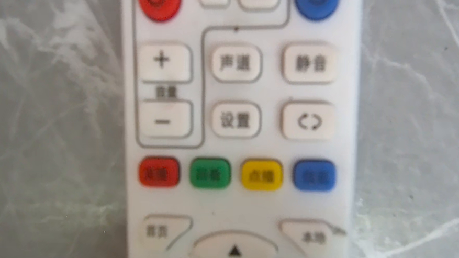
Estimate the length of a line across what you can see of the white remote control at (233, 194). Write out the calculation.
Physical size ≈ 4.7 cm
Edges: (127, 194), (353, 194)
Size in the image = 353 - 127 = 226 px
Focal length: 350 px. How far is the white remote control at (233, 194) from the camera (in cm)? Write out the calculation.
Depth = focal length * physical size / size in the image = 350 * 4.7 / 226 = 7.3 cm
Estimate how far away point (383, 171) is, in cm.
10.4
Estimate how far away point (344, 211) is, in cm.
7.3
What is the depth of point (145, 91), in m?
0.072
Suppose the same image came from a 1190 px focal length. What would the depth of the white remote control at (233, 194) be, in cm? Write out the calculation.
Depth = focal length * physical size / size in the image = 1190 * 4.7 / 226 = 24.7 cm
